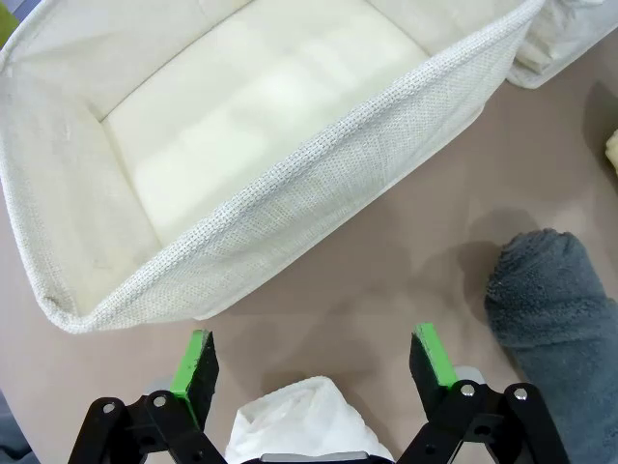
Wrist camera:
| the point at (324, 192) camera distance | 14.8 cm |
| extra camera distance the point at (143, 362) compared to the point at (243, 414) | 3.3 cm |
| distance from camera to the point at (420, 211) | 23.7 cm |
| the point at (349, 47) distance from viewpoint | 25.4 cm |
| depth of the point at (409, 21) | 23.2 cm |
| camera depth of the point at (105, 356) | 25.7 cm |
